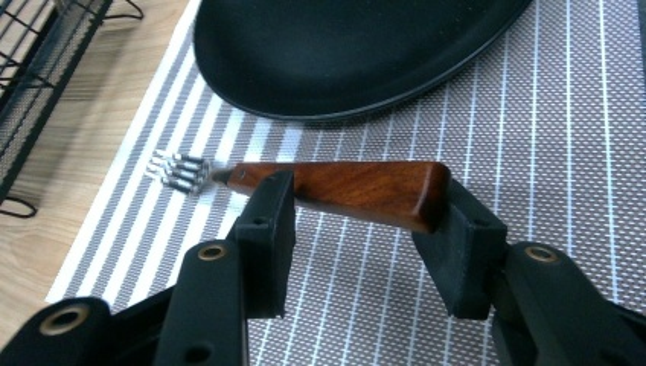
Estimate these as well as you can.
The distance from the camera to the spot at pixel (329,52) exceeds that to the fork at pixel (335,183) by 4 inches.
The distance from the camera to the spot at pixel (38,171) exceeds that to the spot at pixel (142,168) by 2 inches.
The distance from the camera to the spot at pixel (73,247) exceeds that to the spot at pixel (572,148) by 3 inches.
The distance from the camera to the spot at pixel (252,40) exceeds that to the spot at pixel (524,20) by 2 inches.
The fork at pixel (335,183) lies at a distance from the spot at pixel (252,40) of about 7 inches.
